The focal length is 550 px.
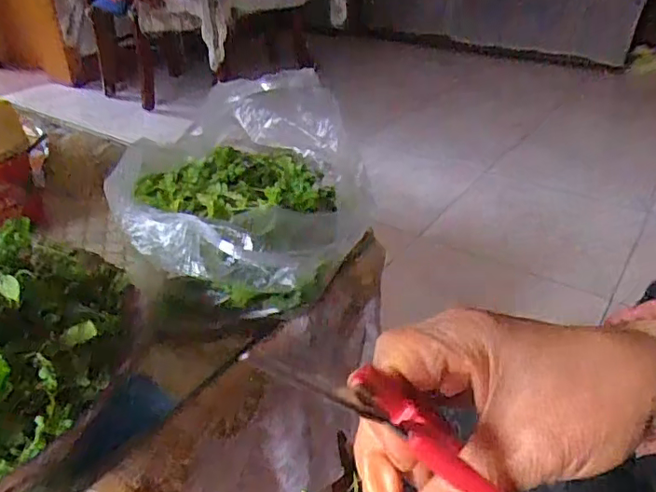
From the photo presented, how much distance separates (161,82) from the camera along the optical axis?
7.489ft

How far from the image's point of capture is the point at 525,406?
185 millimetres

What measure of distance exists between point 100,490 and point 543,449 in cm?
30.8

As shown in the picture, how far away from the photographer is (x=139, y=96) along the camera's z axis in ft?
7.735

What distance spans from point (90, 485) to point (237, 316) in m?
0.167

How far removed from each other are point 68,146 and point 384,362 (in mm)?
818

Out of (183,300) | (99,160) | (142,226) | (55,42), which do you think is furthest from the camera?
(55,42)

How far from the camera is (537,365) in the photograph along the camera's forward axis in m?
0.188

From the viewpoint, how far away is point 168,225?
419 millimetres

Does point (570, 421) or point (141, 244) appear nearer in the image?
point (570, 421)

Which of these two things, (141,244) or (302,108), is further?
(302,108)

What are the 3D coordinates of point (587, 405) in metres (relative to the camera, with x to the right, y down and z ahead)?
(0.086, 0.053, 0.184)

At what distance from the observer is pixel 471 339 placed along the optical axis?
0.190 metres

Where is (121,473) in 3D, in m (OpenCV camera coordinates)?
(-0.142, 0.157, 0.380)

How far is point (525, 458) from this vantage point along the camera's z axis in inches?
7.15

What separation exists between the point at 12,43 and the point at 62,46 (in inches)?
8.52

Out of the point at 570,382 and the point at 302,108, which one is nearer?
the point at 570,382

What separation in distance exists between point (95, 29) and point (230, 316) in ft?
7.345

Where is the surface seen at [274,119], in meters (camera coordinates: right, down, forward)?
(-0.057, -0.135, 0.591)

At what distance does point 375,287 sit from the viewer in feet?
1.944

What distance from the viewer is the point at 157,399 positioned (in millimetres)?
424

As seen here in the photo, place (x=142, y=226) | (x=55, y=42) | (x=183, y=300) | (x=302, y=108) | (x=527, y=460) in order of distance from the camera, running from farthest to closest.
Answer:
(x=55, y=42) > (x=302, y=108) > (x=183, y=300) > (x=142, y=226) > (x=527, y=460)

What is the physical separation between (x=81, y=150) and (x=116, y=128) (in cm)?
189.7
